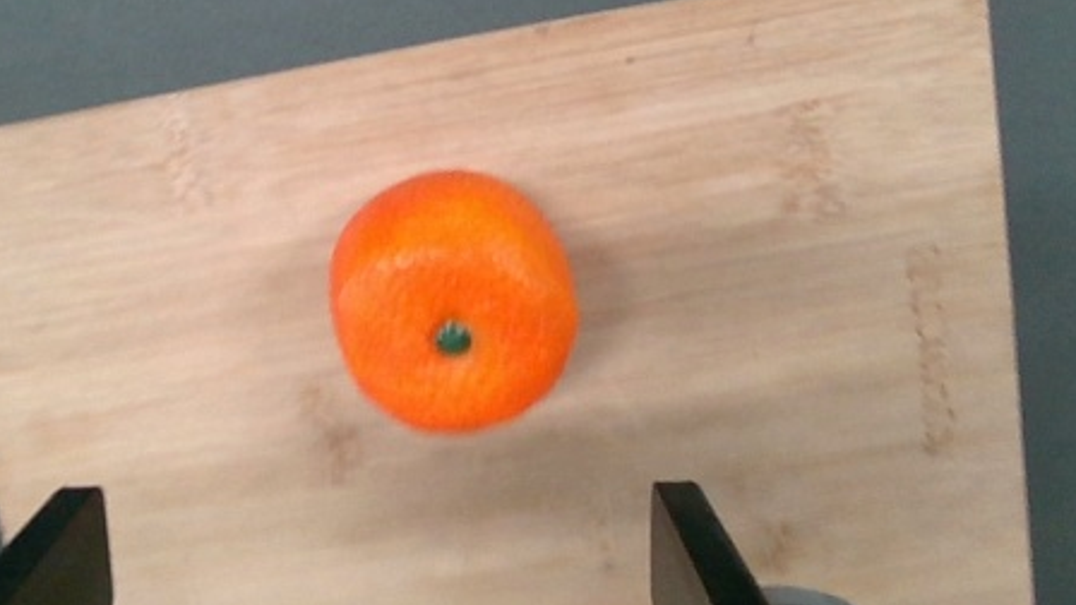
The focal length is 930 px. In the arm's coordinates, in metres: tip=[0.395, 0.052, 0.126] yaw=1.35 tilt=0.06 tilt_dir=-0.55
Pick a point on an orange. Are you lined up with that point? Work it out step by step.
Orange: at (452, 301)
Spot straight below the gripper: (406, 398)
Offset right in the picture ≈ 0.013 m
Offset up in the picture ≈ 0.025 m
Picture right, in the arm's axes = (cos(yaw), sin(yaw)) = (cos(1.35), sin(1.35)) = (0.219, 0.976)
Picture up, in the arm's axes = (-sin(yaw), cos(yaw)) = (-0.976, 0.219)
Move = offset right × picture right + offset up × picture up = 0.013 × (0.219, 0.976) + 0.025 × (-0.976, 0.219) = (-0.022, 0.018) m
Goal = tip + move = (0.395, 0.052) + (-0.022, 0.018) = (0.373, 0.070) m
Distance to move = √((-0.022)² + 0.018²) = 0.028 m
Lined up (within 0.02 m)? 0.028 ≥ 0.02, so no
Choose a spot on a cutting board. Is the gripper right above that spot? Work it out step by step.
Cutting board: at (762, 164)
Spot straight below the gripper: (406, 398)
Offset right in the picture ≈ 0.104 m
Offset up in the picture ≈ 0.052 m
Picture right, in the arm's axes = (cos(yaw), sin(yaw)) = (cos(1.35), sin(1.35)) = (0.219, 0.976)
Picture up, in the arm's axes = (-sin(yaw), cos(yaw)) = (-0.976, 0.219)
Move = offset right × picture right + offset up × picture up = 0.104 × (0.219, 0.976) + 0.052 × (-0.976, 0.219) = (-0.028, 0.113) m
Goal = tip + move = (0.395, 0.052) + (-0.028, 0.113) = (0.367, 0.165) m
Distance to move = √((-0.028)² + 0.113²) = 0.116 m
Lined up (within 0.02 m)? 0.116 ≥ 0.02, so no
